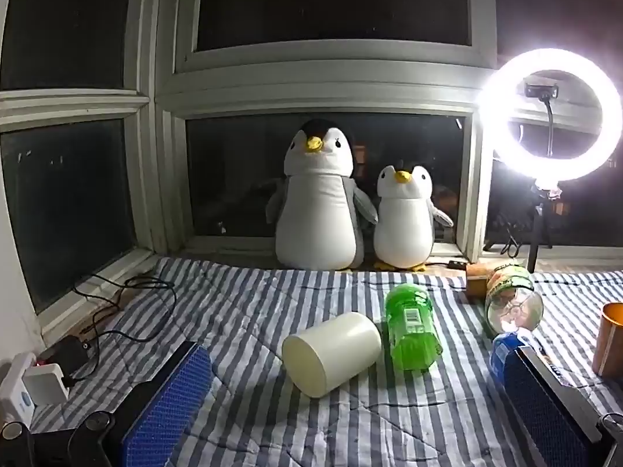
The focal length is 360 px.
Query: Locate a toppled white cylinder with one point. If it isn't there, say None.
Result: (331, 353)
